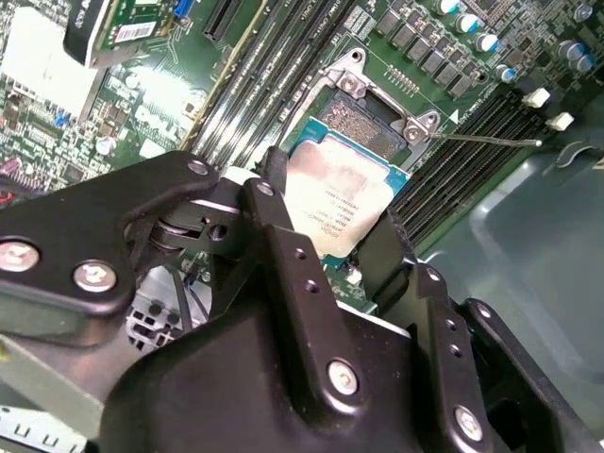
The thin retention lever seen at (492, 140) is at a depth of 8 in.
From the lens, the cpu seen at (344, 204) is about 6 in away.
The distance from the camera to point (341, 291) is 11 in.
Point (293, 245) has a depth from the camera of 4 in.
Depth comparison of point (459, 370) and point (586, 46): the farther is point (586, 46).
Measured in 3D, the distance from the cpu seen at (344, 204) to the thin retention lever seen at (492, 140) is 5 in.
